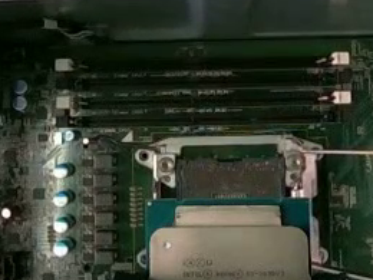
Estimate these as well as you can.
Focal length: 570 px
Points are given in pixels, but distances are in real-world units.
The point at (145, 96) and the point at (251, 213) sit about 16.7 centimeters from each other.
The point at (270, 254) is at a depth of 15.2 centimeters.
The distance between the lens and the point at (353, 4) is 21.1 centimeters.
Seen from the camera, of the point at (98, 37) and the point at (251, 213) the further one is the point at (98, 37).
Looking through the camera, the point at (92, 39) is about 31.0 centimeters away.
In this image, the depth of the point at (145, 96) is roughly 31.5 centimeters.
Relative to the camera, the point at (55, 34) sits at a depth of 29.8 centimeters.
